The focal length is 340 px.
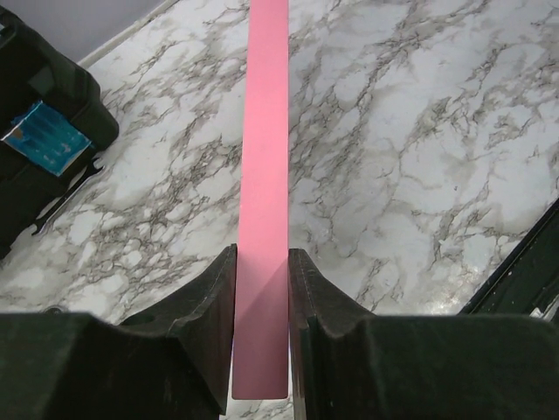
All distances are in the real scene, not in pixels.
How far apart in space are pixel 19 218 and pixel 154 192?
0.190 m

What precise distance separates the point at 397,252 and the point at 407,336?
452mm

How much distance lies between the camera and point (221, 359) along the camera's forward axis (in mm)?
98

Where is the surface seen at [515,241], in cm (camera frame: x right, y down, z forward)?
(31.3, 3.6, 45.2)

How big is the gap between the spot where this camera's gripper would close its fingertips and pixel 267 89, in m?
0.078

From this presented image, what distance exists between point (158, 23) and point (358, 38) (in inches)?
14.43

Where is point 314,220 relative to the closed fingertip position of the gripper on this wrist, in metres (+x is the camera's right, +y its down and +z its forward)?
(0.052, -0.011, 0.334)

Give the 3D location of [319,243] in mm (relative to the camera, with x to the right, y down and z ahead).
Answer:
(51, 40, 472)

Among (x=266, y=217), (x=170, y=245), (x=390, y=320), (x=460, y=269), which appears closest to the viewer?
(x=390, y=320)

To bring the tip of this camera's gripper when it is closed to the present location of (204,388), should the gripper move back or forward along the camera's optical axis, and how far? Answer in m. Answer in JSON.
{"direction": "back", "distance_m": 0.073}

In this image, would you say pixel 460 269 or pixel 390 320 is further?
pixel 460 269

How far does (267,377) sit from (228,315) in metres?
0.038

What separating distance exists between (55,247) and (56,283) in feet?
0.181

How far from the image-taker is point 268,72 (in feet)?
0.531

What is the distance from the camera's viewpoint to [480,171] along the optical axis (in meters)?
0.487

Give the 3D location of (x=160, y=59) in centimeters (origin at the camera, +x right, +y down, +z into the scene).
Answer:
(-21.4, -27.1, 59.9)

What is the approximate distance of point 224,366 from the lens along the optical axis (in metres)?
0.102

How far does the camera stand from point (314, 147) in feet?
1.704

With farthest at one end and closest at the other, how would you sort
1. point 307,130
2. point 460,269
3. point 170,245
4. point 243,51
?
1. point 243,51
2. point 307,130
3. point 170,245
4. point 460,269

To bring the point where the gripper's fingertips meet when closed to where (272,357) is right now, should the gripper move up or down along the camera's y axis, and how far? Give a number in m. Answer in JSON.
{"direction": "down", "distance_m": 0.037}

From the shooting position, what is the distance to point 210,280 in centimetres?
10.3

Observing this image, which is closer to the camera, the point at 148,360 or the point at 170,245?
the point at 148,360

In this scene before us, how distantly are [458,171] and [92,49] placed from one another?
25.85 inches

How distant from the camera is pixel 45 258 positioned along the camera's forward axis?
1.626 ft

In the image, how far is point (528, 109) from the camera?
51.2 cm

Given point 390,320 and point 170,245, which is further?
point 170,245

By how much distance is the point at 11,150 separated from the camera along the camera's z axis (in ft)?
1.314
